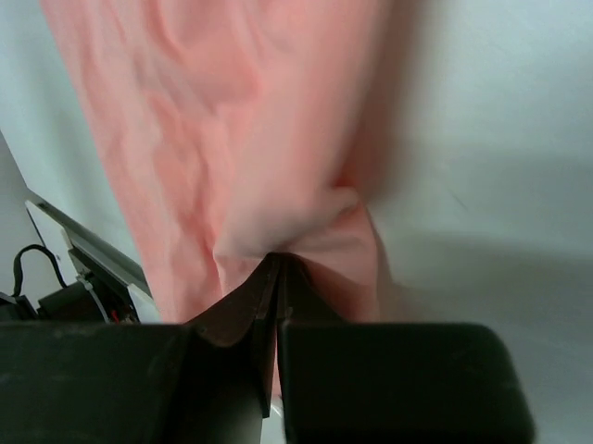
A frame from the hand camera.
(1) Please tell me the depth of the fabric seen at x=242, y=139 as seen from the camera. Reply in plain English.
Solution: Around 137 millimeters.
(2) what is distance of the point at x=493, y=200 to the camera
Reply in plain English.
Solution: About 85 millimeters.
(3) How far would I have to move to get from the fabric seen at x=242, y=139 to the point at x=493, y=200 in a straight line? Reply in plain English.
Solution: Looks like 89 millimeters.
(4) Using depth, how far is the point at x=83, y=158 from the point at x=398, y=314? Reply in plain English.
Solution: The distance is about 288 millimeters.
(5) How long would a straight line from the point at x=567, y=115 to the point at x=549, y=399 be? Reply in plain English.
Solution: Estimated: 74 millimeters.
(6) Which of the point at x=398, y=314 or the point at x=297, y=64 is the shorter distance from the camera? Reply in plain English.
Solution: It looks like the point at x=297, y=64 is nearer.
